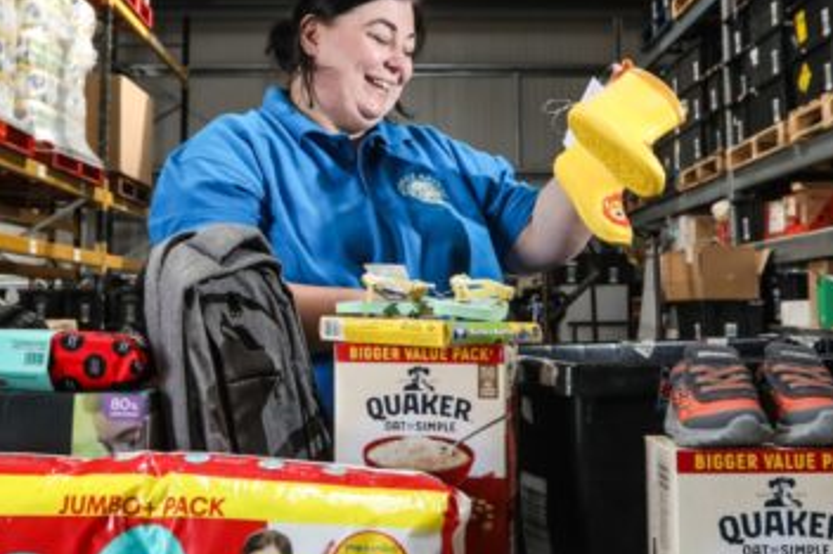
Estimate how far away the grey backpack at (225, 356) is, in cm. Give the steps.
Edges: (211, 225), (253, 455)
Real size ≈ 30.7 cm
Apparent size = √((253 − 211)² + (455 − 225)²) = 234 px
Focal length ≈ 1210 px
Depth = focal length × real size ÷ apparent size = 1210 × 30.7 ÷ 234 = 158.7 cm
